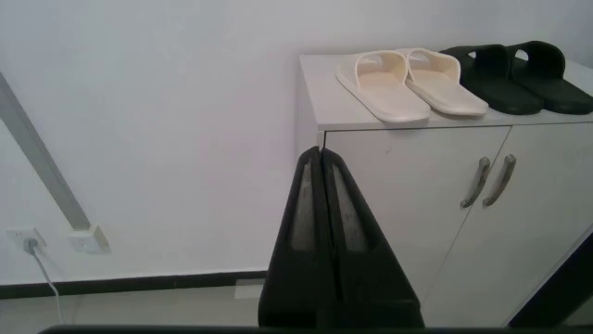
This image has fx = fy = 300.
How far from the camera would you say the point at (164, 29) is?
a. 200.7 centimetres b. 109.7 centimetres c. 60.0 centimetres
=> c
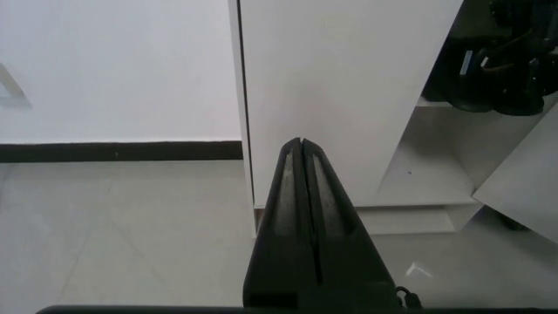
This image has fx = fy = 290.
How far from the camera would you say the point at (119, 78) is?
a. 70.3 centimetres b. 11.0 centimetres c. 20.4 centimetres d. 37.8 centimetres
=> a
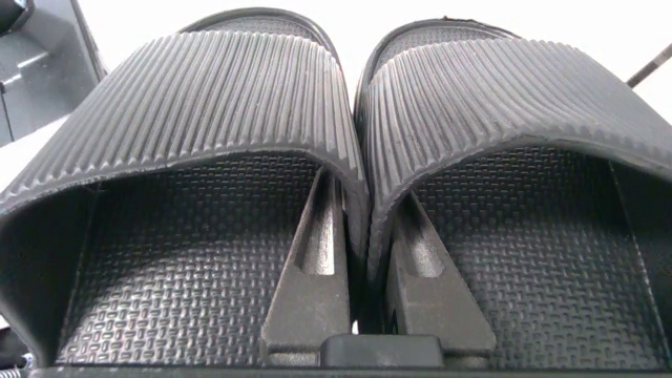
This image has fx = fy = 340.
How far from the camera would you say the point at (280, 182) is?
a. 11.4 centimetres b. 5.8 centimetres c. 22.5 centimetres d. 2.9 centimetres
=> a
